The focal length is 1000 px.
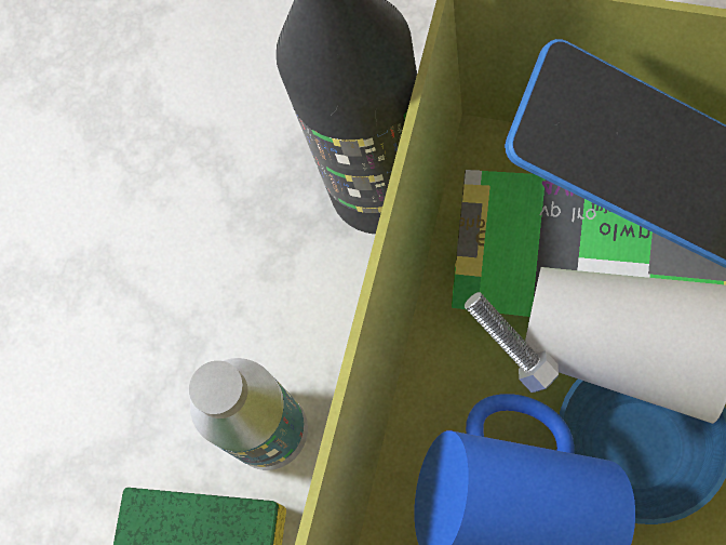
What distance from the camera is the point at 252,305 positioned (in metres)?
0.712

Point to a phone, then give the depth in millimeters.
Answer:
[642, 155], 562 millimeters

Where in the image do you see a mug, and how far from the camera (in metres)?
(519, 488), 0.521 metres

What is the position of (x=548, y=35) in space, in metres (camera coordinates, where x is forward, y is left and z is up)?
(0.610, -0.113, 0.145)

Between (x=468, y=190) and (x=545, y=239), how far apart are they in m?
0.060

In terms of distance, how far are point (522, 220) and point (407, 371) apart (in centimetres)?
13.0

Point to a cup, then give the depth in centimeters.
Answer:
(642, 335), 52.6 centimeters

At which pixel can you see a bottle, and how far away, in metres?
[246, 413], 0.570 metres

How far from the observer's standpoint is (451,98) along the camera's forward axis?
0.668 metres

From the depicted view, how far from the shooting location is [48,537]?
0.677m

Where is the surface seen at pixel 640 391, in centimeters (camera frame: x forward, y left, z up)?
(54.1, -15.1, -6.5)

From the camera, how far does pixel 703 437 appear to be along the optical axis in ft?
2.042

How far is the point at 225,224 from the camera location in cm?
73.5

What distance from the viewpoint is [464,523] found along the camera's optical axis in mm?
509

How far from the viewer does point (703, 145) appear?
57.2 centimetres

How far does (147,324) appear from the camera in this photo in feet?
2.353

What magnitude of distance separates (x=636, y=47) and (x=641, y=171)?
8.7 centimetres
